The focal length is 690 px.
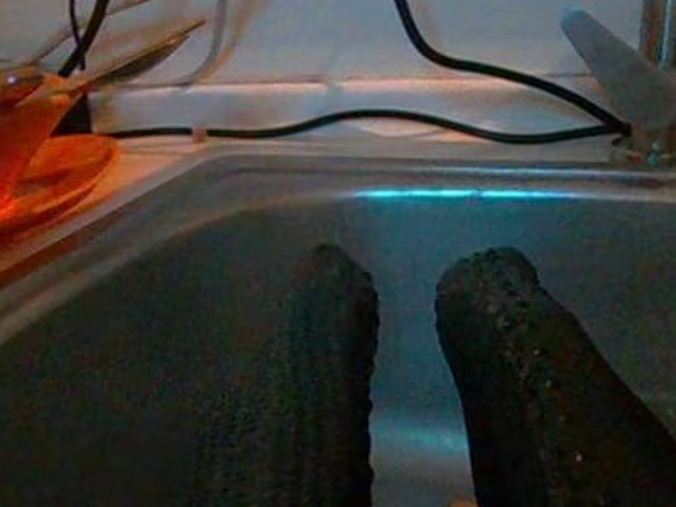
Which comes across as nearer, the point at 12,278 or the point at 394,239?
the point at 12,278

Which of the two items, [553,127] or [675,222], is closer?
[675,222]

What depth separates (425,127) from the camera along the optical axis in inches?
17.25

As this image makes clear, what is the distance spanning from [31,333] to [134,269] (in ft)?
0.205

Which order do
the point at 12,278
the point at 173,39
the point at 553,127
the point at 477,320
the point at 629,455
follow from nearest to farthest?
the point at 629,455 → the point at 477,320 → the point at 12,278 → the point at 173,39 → the point at 553,127

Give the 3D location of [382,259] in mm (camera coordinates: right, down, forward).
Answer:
(25, 3, 379)

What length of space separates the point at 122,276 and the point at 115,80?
0.105 metres

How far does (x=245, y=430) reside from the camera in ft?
0.211

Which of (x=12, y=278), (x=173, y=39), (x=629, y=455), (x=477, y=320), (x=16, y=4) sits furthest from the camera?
(x=16, y=4)

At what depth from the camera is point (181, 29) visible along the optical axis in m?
0.344

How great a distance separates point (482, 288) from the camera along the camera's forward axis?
3.51 inches

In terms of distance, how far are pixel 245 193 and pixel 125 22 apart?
0.650ft

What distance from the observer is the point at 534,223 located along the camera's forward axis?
35.3 cm

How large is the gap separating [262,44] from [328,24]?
5.2cm

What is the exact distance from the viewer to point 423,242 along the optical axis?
372 mm

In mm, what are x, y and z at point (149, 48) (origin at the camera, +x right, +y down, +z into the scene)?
(-95, -104, 342)

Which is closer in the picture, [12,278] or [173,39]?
[12,278]

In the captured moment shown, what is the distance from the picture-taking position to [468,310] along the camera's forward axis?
8.8 cm

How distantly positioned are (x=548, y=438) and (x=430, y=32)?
395mm

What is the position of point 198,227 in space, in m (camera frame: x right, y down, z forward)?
(-0.072, -0.014, 0.354)

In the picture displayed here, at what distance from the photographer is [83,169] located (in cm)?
39.6

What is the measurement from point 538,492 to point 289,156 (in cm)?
37.0

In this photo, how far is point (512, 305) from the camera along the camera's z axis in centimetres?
8.2
